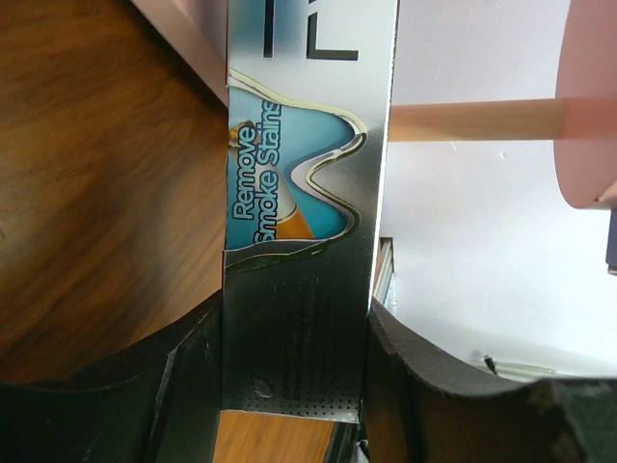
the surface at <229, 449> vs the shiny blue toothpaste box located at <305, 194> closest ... the shiny blue toothpaste box located at <305, 194>
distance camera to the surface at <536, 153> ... 0.506 metres
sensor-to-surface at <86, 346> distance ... 0.123 metres
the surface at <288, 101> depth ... 0.102 metres
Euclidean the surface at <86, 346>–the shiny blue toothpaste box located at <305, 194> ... 0.089 metres
